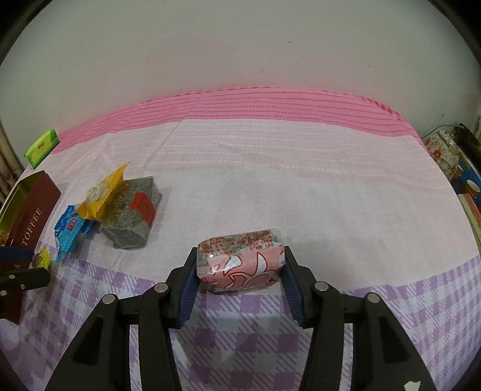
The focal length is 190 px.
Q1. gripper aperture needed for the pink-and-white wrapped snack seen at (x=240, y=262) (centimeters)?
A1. roughly 4.9 cm

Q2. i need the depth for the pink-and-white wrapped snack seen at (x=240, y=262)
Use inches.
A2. 3.7 in from the camera.

